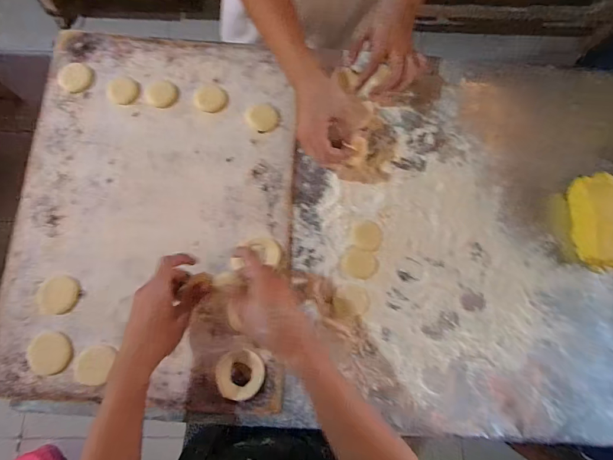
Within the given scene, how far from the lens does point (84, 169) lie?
56.2 cm

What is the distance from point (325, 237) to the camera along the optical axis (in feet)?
1.965

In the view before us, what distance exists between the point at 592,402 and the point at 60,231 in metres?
0.851

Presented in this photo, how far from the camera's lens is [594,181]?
658 millimetres

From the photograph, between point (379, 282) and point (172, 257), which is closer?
point (172, 257)

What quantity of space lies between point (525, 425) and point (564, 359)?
0.123 metres

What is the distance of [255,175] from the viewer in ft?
1.968

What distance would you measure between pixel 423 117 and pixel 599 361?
1.552ft

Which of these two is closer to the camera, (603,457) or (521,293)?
(521,293)

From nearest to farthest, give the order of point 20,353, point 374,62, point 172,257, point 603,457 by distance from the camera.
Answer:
1. point 172,257
2. point 20,353
3. point 374,62
4. point 603,457

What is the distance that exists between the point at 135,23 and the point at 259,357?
1863 millimetres

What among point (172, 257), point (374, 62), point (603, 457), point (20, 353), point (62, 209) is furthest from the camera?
point (603, 457)

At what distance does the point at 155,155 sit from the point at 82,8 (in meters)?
1.662

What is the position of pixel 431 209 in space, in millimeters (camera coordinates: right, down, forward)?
(206, -34, 628)

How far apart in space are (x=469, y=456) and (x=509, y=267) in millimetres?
1079

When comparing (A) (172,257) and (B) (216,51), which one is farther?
(B) (216,51)

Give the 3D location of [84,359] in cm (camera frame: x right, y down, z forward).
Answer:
(-32.2, 18.7, 50.6)

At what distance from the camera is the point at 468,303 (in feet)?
1.995

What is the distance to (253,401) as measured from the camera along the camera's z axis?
525 millimetres

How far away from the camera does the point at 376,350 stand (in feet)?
1.865

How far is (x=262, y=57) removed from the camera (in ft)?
2.142

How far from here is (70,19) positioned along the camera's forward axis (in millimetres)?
1673

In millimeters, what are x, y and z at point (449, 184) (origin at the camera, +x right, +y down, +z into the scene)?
(240, -76, 643)
